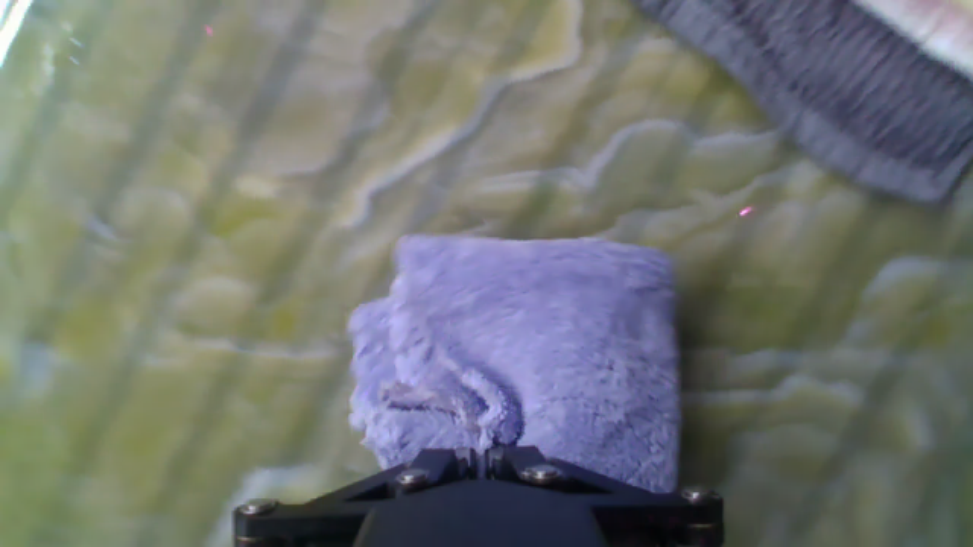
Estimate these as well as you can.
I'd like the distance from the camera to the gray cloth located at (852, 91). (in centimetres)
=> 27.3
